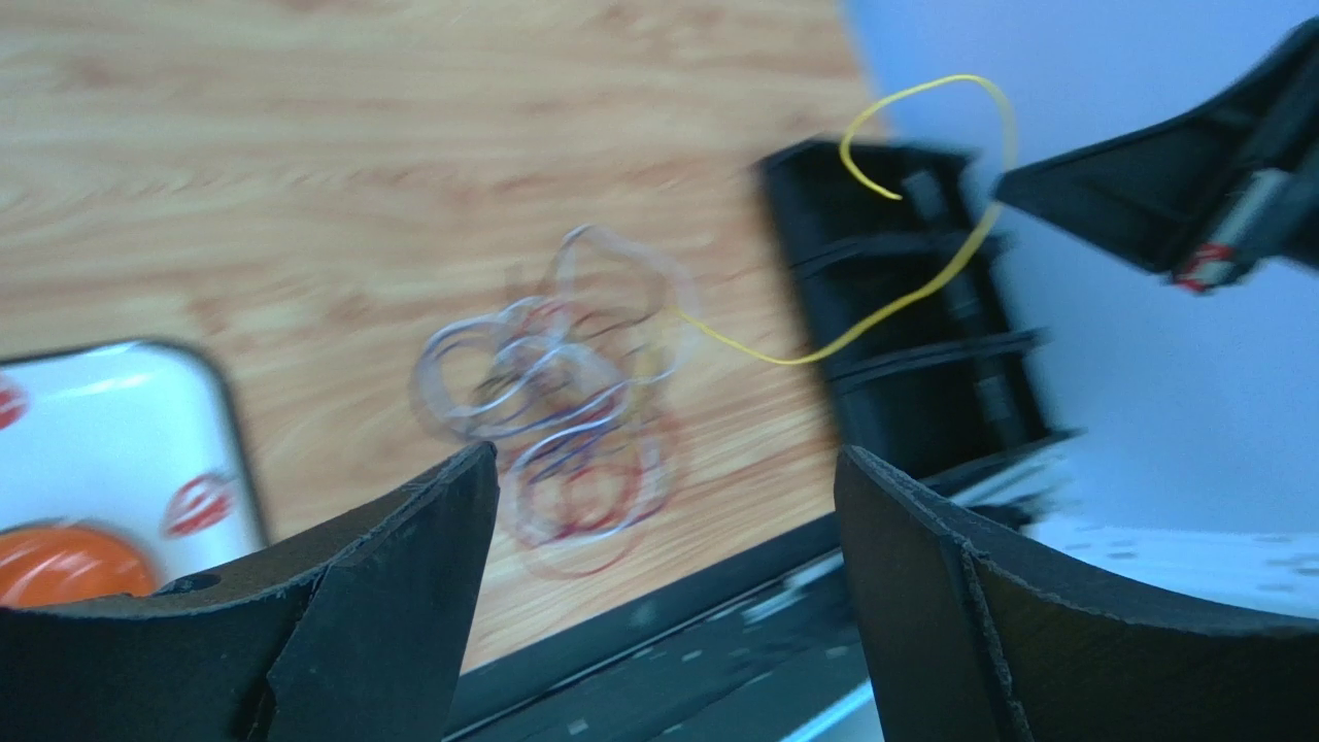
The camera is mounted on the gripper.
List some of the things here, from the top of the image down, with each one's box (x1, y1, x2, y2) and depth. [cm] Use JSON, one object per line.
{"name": "black compartment tray", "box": [760, 139, 1070, 496], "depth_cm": 74.1}
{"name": "tangled string pile", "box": [416, 225, 699, 547], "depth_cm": 54.7}
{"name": "white tray", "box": [0, 341, 268, 584], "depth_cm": 40.1}
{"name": "orange round object", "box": [0, 526, 157, 607], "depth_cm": 33.0}

